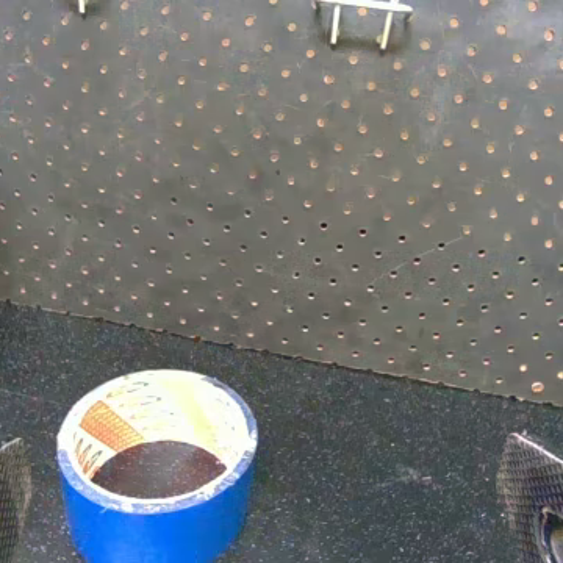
How far must the arm move sideways so the gripper is aligned with the blue tape roll at column 157, row 460? Answer: 62 mm to the left
would 100 mm of forward travel leave the gripper short of the pegboard at column 474, row 235
Reply YES or NO. Answer: YES
Could you tell me how far to the left or right the pegboard at column 474, row 235 is from the fingers? Answer: 127 mm to the right
In the approach direction, what's the distance between the fingertips and the blue tape roll at column 157, row 460? Answer: 128 mm
